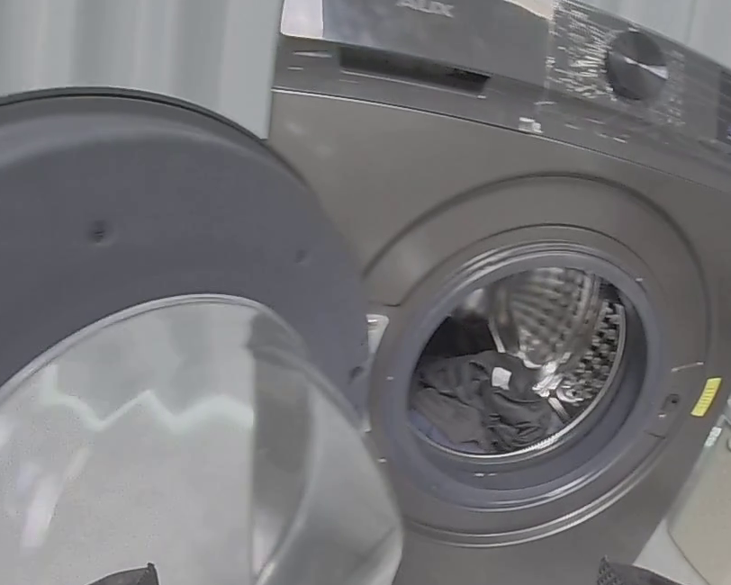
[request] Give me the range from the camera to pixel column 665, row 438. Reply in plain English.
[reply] 20.5 inches from the camera.
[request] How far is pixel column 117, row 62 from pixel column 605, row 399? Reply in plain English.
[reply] Roughly 39.0 inches.
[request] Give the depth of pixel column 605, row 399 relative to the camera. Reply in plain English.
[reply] Estimated at 22.1 inches.
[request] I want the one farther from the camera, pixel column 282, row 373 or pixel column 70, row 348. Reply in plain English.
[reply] Pixel column 282, row 373 is more distant.
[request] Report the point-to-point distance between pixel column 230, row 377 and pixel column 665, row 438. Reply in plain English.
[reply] Roughly 21.9 inches in a straight line.
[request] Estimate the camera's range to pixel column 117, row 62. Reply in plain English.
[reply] It's roughly 30.6 inches from the lens.
